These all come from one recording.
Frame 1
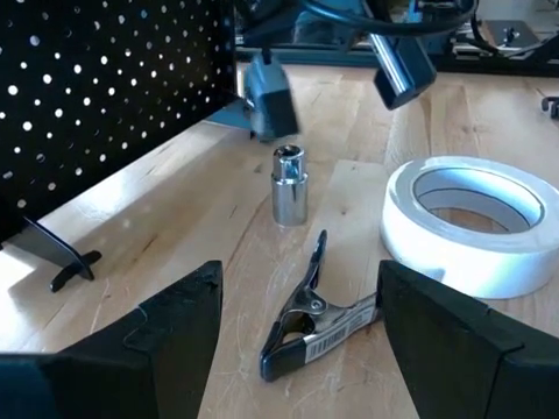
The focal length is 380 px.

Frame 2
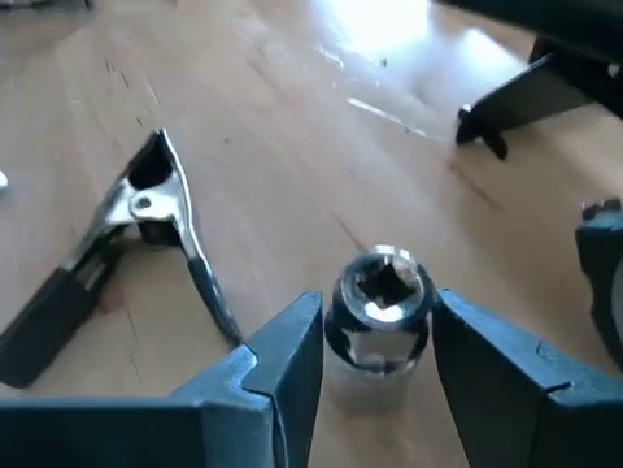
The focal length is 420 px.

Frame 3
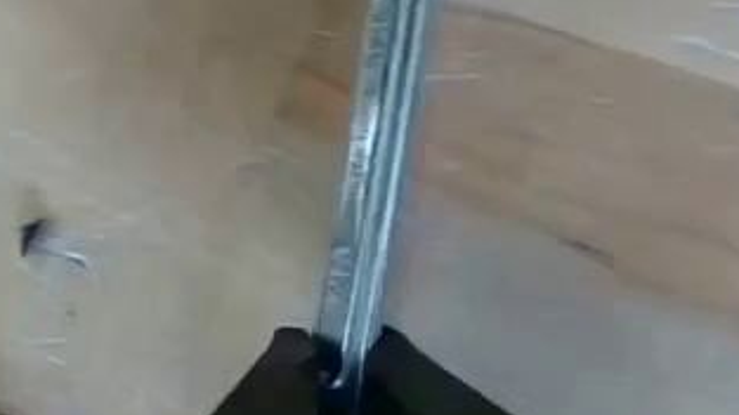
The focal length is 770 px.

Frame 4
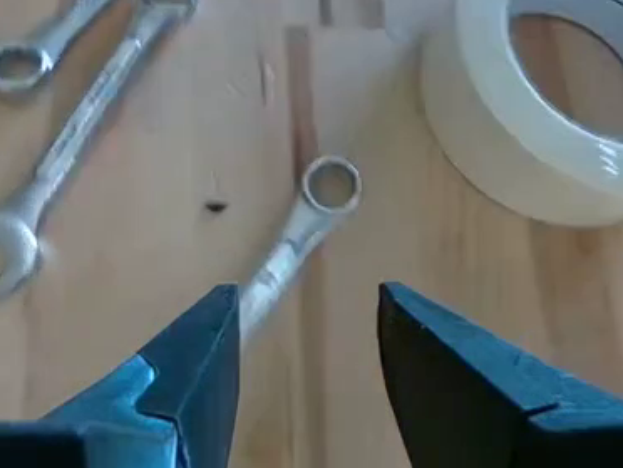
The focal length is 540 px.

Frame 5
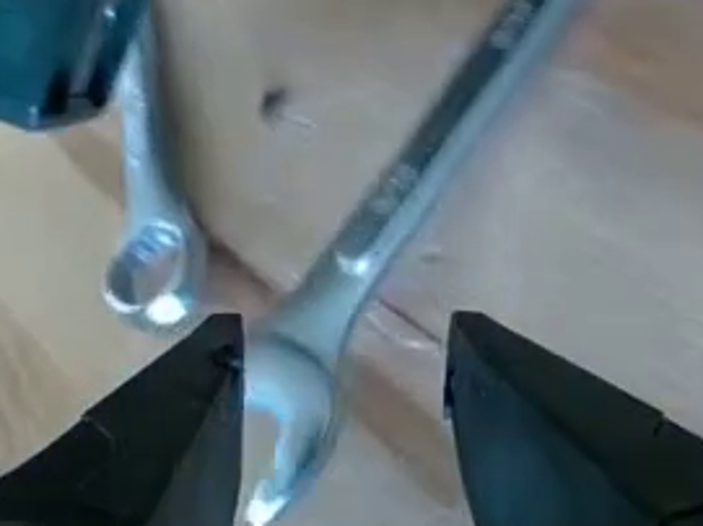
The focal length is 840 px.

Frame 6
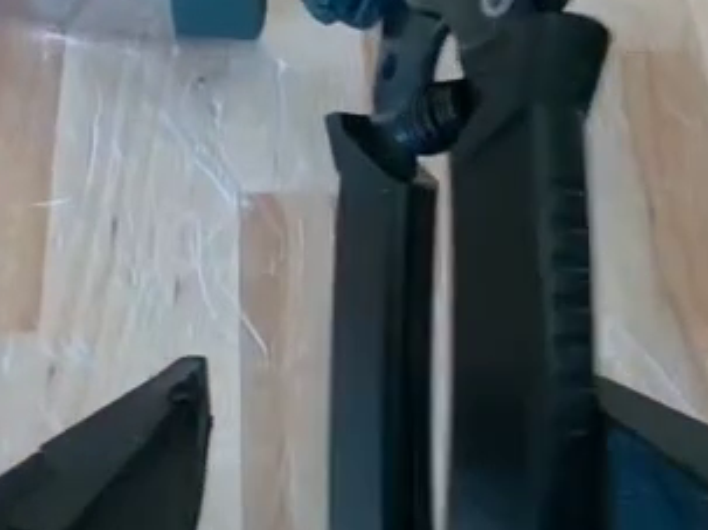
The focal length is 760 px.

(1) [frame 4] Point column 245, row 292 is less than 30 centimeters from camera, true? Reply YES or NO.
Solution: YES
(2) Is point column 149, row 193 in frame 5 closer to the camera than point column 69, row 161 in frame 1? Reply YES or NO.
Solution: YES
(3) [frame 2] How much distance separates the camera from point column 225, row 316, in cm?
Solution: 14.2 centimeters
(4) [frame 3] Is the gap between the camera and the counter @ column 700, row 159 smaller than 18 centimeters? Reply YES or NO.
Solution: YES
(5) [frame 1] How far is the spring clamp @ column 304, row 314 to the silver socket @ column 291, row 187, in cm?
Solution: 9.9 centimeters
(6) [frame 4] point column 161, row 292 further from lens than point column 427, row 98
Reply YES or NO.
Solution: NO
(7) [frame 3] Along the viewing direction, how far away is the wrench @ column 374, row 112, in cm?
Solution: 10.7 centimeters
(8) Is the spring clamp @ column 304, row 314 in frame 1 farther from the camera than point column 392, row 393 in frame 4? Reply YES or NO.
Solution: YES
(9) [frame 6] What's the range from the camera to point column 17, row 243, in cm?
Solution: 16.8 centimeters
